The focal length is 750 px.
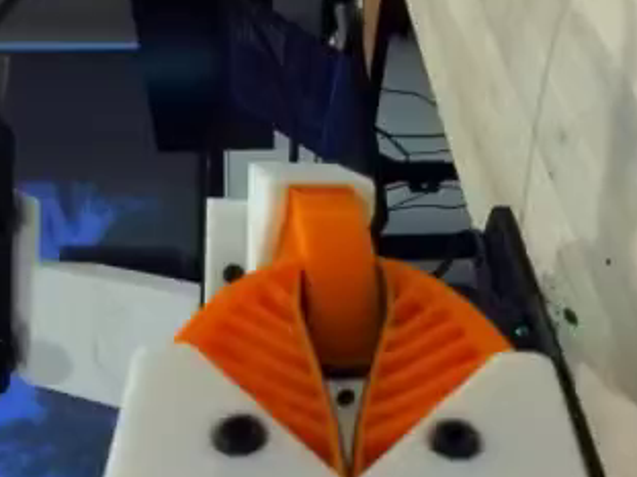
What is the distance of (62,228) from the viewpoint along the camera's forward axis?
275.0 centimetres

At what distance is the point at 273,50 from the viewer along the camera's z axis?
3.644 ft

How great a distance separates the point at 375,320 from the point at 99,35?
3.595 m

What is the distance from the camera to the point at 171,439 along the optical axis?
11.6 centimetres

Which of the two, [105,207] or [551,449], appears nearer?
[551,449]

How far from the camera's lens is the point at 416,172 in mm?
1121

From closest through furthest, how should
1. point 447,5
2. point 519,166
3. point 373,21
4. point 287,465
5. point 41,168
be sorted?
point 287,465 → point 519,166 → point 447,5 → point 373,21 → point 41,168

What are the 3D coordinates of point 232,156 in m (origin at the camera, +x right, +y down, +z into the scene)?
(-0.330, -0.315, 2.882)

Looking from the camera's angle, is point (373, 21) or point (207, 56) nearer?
point (373, 21)

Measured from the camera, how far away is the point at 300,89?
3.782 feet

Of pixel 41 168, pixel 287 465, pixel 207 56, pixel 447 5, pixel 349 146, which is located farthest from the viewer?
pixel 41 168

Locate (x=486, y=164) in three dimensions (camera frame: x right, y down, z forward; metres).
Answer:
(0.123, -0.054, 0.545)

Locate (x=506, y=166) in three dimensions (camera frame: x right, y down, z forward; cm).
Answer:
(12.7, -4.8, 50.2)

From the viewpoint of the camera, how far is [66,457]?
2.396 metres

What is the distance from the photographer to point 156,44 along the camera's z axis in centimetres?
192.7

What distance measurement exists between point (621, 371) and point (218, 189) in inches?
98.88

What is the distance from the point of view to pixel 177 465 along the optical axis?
111mm

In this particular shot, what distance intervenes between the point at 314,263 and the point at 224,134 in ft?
6.887

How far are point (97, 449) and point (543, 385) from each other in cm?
249.8

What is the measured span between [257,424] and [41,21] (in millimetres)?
3623

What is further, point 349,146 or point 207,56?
point 207,56

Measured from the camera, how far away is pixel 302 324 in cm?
14.7

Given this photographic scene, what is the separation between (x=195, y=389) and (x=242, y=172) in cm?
273.0
